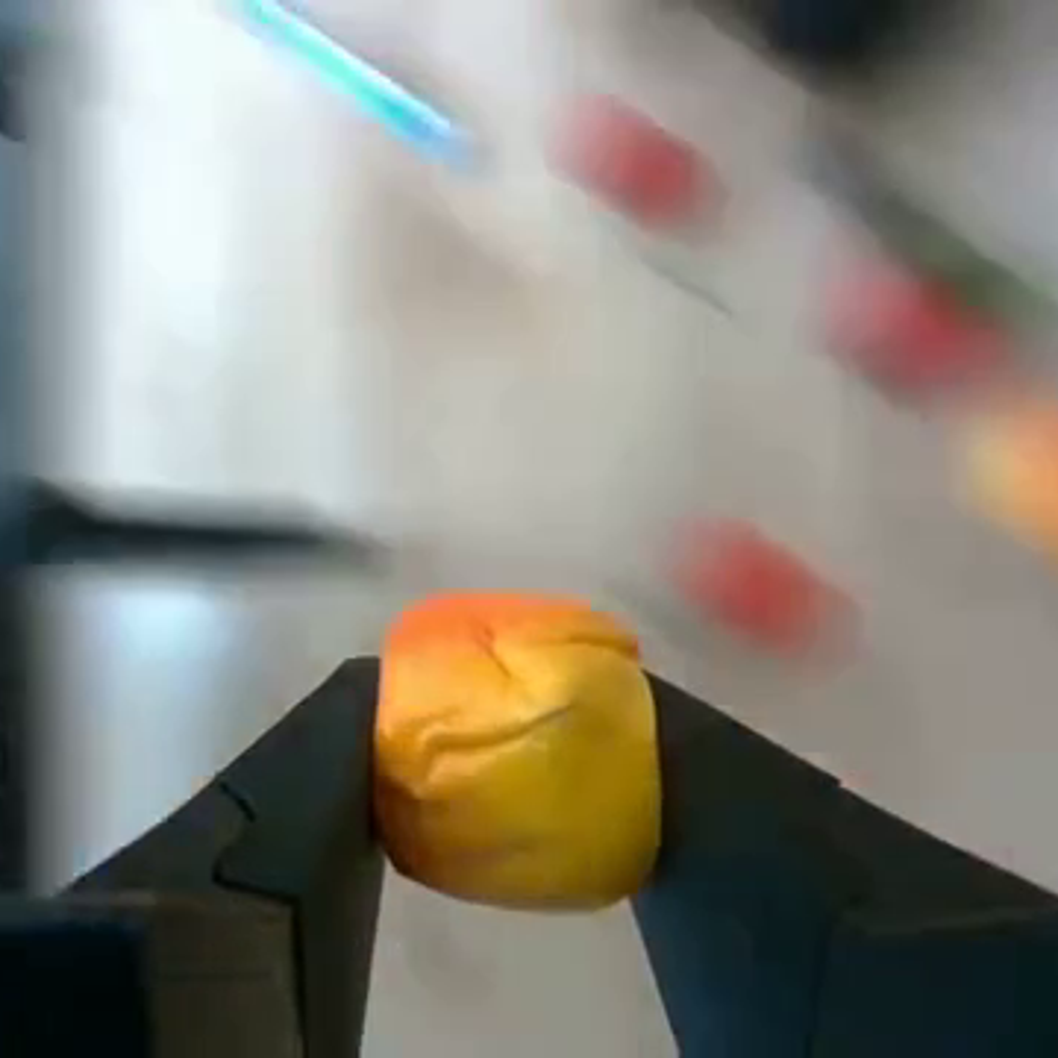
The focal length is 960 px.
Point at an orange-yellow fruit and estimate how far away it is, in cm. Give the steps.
Position in the image: (512, 745)
Opposite edges: (517, 595), (517, 909)
Apparent size = 909 - 595 = 314 px
Actual size ≈ 2.9 cm
Distance = focal length × actual size / apparent size = 960 × 2.9 / 314 = 8.9 cm
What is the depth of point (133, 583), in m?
0.424
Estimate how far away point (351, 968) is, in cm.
8.0
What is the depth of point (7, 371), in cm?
47.8
